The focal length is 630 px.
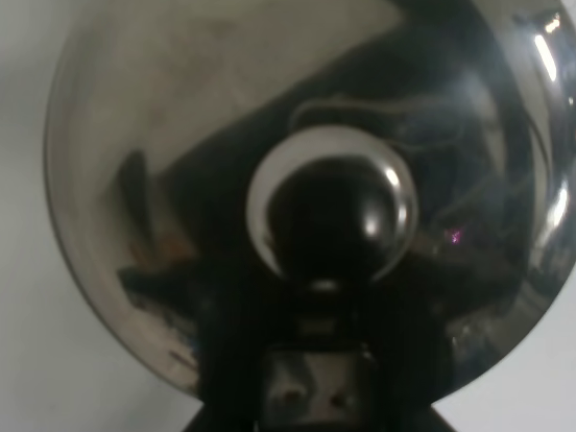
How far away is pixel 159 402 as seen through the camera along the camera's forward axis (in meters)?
0.173

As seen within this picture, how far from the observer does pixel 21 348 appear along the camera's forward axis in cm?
17.2

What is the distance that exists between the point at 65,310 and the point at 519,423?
126mm

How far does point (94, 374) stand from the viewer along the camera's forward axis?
0.172 metres

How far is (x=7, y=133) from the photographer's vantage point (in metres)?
0.166

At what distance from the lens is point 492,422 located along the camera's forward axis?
172mm

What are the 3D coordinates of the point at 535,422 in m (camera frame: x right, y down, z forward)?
(0.067, 0.056, 0.171)

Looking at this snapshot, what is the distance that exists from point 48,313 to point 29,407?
27 millimetres

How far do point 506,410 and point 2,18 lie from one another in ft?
0.545

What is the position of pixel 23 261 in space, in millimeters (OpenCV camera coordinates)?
(-70, 12, 169)

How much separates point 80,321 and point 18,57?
0.229 feet

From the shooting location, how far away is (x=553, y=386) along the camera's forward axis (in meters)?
0.170

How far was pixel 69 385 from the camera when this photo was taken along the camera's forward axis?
173 mm

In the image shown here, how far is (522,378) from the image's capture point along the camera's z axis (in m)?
0.170

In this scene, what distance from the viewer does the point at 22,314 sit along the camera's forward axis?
6.73 inches

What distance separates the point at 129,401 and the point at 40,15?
103 mm

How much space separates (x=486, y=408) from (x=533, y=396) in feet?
0.042

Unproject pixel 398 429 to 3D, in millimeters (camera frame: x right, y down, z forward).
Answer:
(16, 31, 91)
